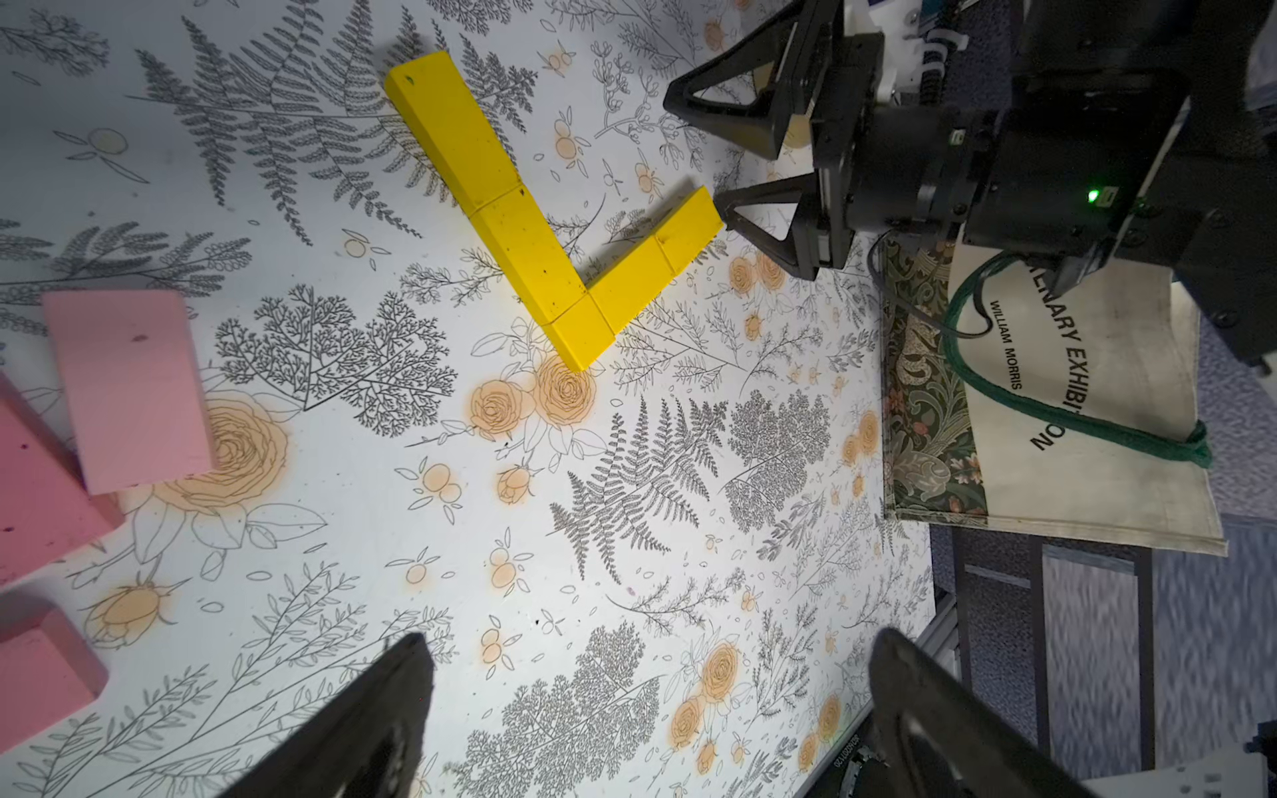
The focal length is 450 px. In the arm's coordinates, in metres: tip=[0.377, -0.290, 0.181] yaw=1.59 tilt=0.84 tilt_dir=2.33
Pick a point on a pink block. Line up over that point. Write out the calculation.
Pink block: at (122, 334)
Where the gripper would land: (438, 524)
Offset right in the picture ≈ -0.101 m
Offset up in the picture ≈ 0.073 m
Picture right, in the arm's axes = (cos(yaw), sin(yaw)) = (cos(1.59), sin(1.59)) = (-0.019, 1.000)
Picture up, in the arm's axes = (-sin(yaw), cos(yaw)) = (-1.000, -0.019)
Move = offset right * picture right + offset up * picture up = -0.101 * (-0.019, 1.000) + 0.073 * (-1.000, -0.019) = (-0.071, -0.102) m
Goal = tip + move = (0.377, -0.290) + (-0.071, -0.102) = (0.306, -0.392) m
Distance to move = sqrt((-0.071)^2 + (-0.102)^2) = 0.124 m
Lined up already (within 0.02 m)? 0.124 >= 0.02, so no
